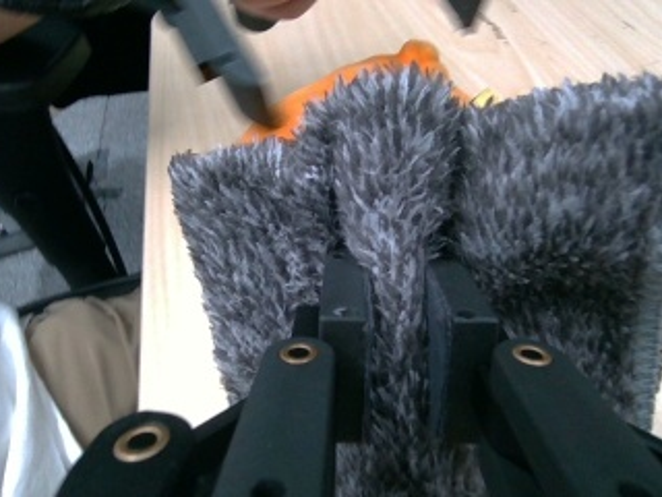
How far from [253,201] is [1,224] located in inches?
60.10

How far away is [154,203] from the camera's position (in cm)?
27.8

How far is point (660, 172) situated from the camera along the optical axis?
7.5 cm

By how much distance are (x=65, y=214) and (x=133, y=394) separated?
0.728ft

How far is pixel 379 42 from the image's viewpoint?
34.2 cm

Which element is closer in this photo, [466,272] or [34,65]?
[466,272]

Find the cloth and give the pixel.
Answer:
(443,218)

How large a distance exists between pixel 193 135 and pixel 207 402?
188 millimetres

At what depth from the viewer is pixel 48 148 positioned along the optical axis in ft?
1.225

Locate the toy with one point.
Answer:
(381, 67)

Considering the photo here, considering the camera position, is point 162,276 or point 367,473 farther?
point 162,276

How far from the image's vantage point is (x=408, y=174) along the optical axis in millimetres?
80

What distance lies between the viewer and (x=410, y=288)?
0.082 metres

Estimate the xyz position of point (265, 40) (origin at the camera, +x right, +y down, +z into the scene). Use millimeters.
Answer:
(-53, -171, 371)

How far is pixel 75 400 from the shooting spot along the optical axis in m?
0.295

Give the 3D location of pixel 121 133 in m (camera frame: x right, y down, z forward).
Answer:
(-0.691, -0.379, 1.498)

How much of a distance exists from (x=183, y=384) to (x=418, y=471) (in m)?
0.149

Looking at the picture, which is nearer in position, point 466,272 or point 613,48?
point 466,272

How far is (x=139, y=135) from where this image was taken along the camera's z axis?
1.471 meters
